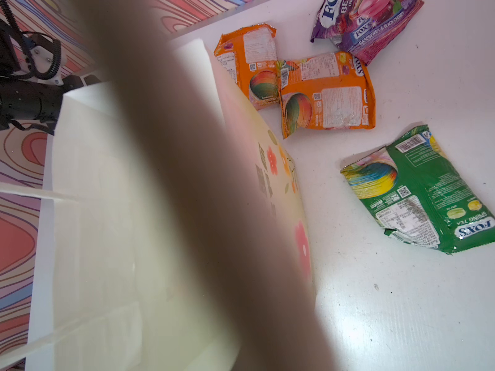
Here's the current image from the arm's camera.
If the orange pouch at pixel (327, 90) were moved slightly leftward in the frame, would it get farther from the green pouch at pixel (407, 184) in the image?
Yes.
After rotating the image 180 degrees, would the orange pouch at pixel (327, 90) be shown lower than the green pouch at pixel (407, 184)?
Yes.
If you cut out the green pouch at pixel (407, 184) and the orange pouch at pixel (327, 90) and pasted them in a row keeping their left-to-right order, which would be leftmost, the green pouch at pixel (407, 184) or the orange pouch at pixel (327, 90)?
The orange pouch.
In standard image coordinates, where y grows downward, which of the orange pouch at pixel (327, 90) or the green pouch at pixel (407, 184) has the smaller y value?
The orange pouch.
